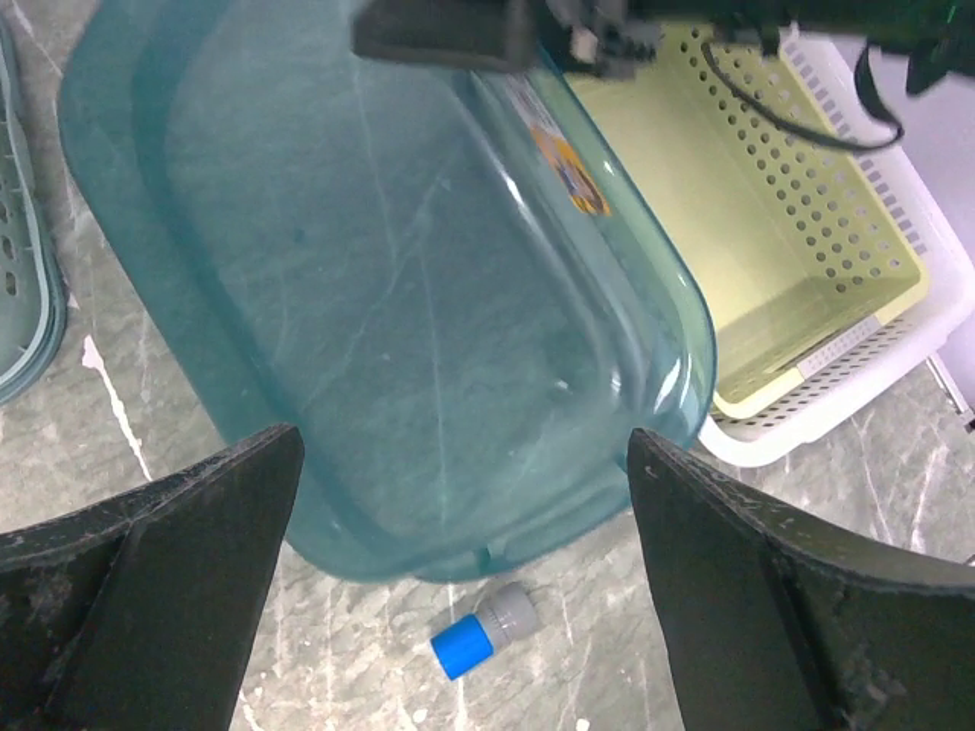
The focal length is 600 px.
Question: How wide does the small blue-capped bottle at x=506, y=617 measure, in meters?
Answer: approx. 0.026 m

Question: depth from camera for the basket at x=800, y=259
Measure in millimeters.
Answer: approx. 490 mm

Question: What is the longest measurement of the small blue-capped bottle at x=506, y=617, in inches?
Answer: approx. 2.5 in

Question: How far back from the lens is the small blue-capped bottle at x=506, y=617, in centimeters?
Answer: approx. 36.0 cm

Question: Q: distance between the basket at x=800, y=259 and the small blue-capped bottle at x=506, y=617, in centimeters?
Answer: approx. 36.9 cm

